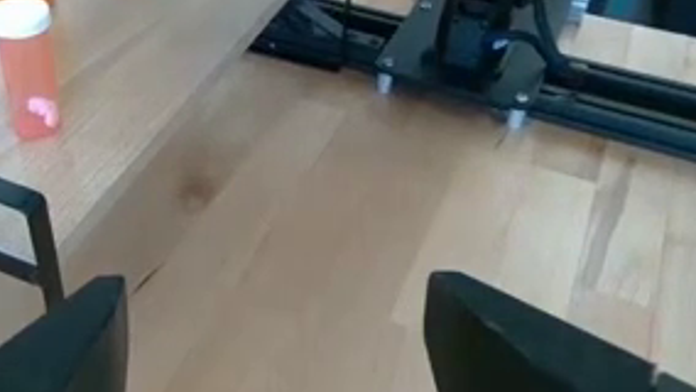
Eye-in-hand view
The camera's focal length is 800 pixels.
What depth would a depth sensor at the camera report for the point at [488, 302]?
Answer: 9.8 cm
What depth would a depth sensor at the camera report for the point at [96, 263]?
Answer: 48.6 cm
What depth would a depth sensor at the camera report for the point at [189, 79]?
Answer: 39.6 cm
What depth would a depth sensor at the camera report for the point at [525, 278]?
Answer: 52.6 cm
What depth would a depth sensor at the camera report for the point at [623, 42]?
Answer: 75.3 cm
